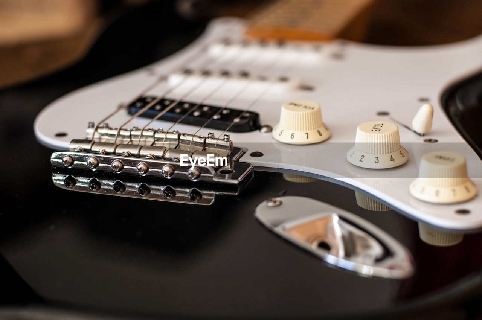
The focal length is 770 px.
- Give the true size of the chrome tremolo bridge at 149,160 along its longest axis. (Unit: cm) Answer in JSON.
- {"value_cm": 8.7}
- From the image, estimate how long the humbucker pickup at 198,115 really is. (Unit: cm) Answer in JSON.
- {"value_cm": 6.4}
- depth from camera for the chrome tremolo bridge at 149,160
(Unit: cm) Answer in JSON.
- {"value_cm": 32.7}
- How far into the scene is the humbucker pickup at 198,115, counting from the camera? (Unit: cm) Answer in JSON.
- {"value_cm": 37.4}
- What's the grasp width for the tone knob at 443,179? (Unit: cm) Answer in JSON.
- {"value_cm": 2.3}
